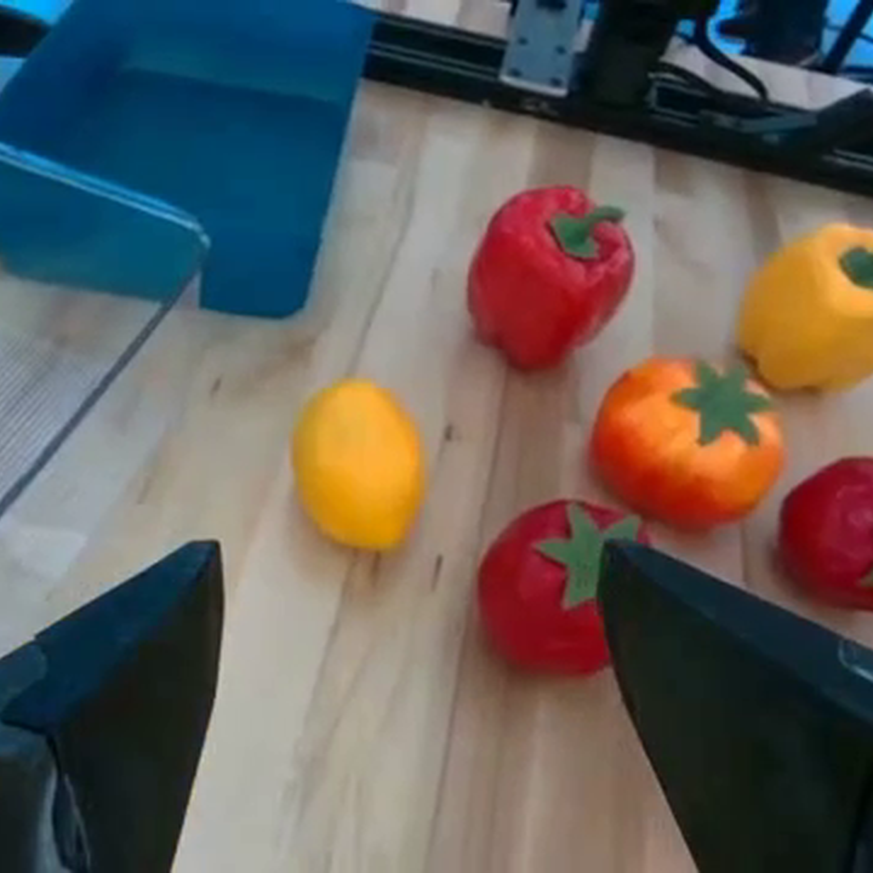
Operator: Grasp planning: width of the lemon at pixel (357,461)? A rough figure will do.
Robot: ~2 in.
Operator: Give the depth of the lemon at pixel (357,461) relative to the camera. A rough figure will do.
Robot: ~12 in.
